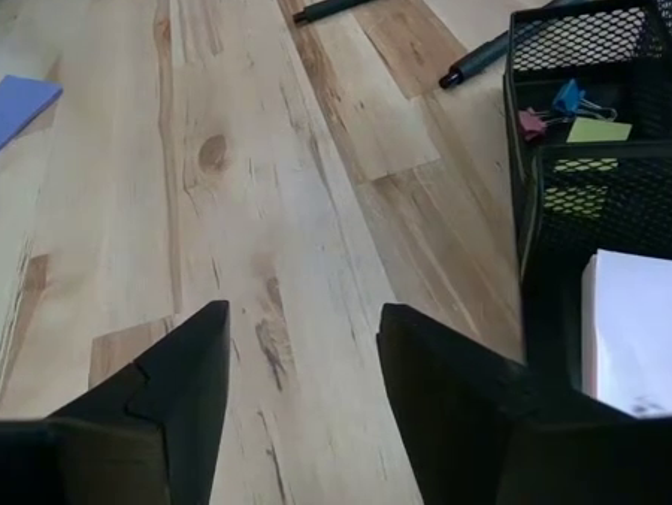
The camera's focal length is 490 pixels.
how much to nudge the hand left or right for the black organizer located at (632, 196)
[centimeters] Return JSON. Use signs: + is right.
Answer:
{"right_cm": 9.9}
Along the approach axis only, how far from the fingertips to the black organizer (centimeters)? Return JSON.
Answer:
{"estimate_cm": 4.4}
